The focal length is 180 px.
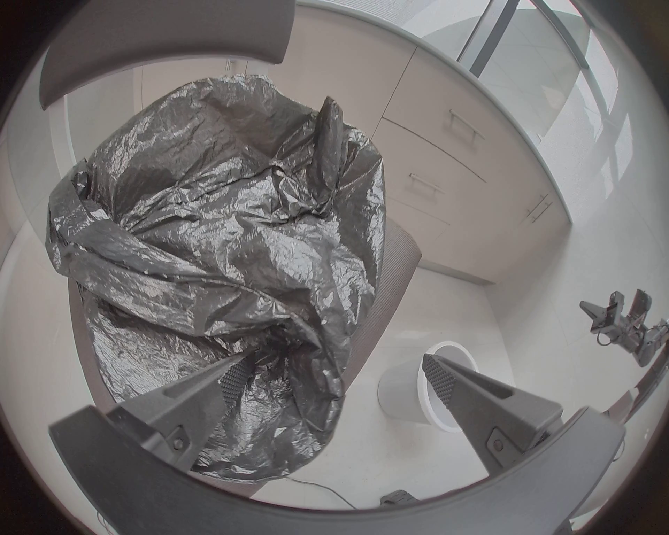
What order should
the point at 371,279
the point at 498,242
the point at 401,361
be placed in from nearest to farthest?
the point at 371,279
the point at 401,361
the point at 498,242

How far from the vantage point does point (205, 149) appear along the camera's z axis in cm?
14.2

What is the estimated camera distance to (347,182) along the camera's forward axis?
7.49 inches

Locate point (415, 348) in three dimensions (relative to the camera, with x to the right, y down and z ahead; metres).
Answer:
(0.332, 0.328, 0.662)

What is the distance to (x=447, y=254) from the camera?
792 millimetres

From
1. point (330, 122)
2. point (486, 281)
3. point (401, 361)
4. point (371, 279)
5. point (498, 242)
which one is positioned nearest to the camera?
point (371, 279)

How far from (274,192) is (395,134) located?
1.469 feet

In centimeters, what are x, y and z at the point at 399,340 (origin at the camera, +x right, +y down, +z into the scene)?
(26.0, 28.7, 66.0)

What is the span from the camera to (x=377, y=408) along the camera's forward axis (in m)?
0.478

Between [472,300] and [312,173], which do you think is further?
[472,300]

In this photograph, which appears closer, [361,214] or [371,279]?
[371,279]

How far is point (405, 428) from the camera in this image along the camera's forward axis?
1.490 ft

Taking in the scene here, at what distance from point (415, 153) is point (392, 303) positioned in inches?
19.85

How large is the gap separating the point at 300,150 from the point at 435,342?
86.1cm

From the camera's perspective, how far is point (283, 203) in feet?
0.560

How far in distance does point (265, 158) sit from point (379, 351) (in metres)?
0.651

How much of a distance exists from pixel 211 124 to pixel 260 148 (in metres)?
0.067

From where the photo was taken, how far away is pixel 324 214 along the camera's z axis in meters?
0.184

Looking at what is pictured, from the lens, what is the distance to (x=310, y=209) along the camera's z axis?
178mm

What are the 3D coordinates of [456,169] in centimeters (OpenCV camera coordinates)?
(39.8, -32.3, 47.1)

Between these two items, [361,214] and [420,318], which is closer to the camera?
[361,214]

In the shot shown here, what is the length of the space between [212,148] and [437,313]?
1007mm

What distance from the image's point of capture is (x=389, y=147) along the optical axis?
1.466ft
